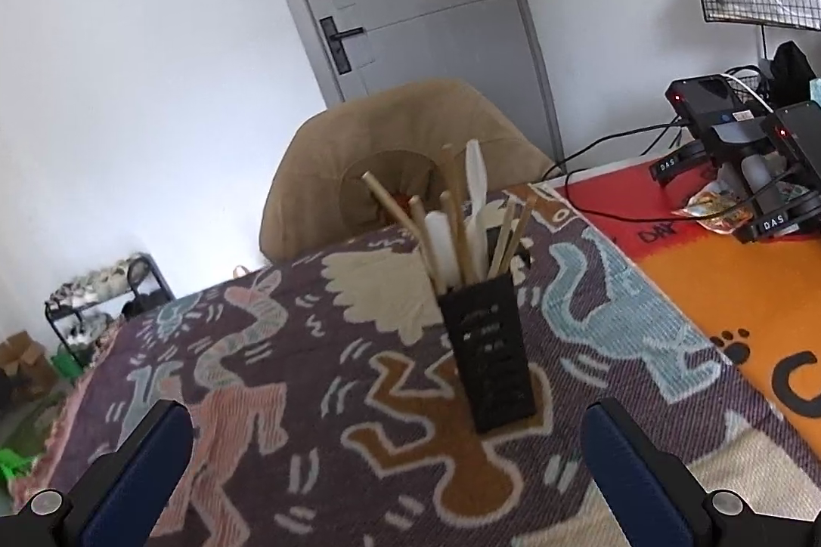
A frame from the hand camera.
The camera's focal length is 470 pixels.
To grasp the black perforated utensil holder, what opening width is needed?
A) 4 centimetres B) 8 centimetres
A
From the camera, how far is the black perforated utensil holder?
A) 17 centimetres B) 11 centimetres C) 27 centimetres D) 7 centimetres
C
